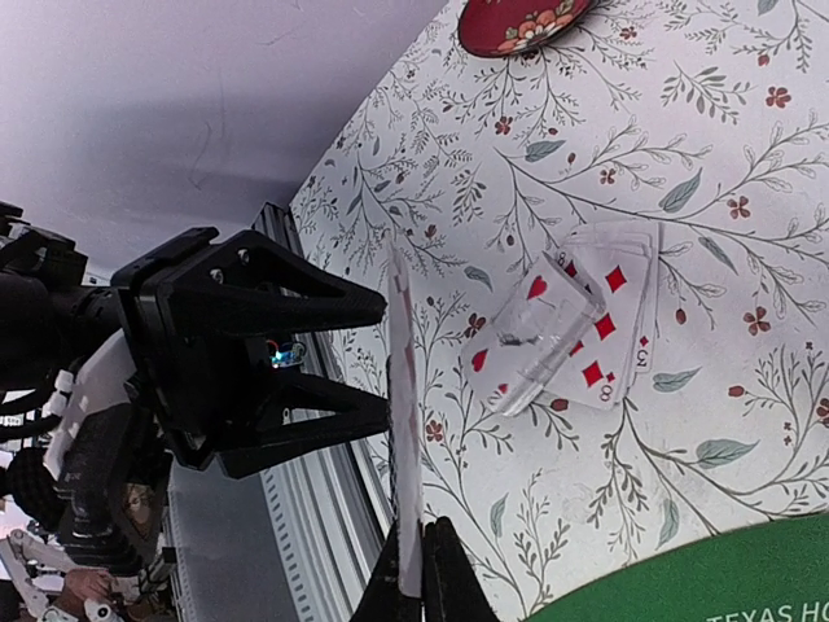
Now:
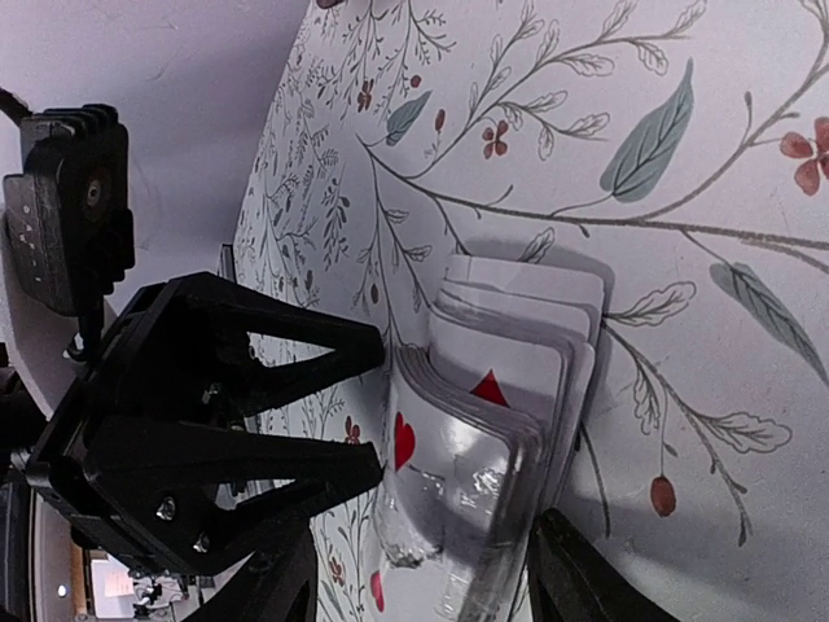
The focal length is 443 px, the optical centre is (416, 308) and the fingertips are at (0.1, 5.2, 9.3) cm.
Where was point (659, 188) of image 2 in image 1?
[682, 210]
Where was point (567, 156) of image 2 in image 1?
[645, 191]
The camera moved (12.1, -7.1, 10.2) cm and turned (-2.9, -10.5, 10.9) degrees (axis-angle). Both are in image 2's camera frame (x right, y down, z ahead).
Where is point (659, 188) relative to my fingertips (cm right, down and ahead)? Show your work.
Match in image 1: (682, 210)
Lens distortion: too large to triangulate
Estimated depth ≈ 7.8 cm
Right of the camera ≈ 4.9 cm
Down from the camera ≈ -2.4 cm
Offset = (right, down, depth) - fingertips = (4.9, -2.4, 7.8) - (0.1, 5.2, 9.3) = (4.8, -7.6, -1.5) cm
Would closing now pinch that exact spot? no
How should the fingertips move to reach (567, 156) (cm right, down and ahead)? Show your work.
Match in image 1: (645, 191)
Lens distortion: too large to triangulate
Estimated depth ≈ 9.8 cm
Right of the camera ≈ 3.6 cm
Down from the camera ≈ -3.7 cm
Offset = (right, down, depth) - fingertips = (3.6, -3.7, 9.8) - (0.1, 5.2, 9.3) = (3.5, -8.9, 0.5) cm
Would closing now pinch that exact spot? no
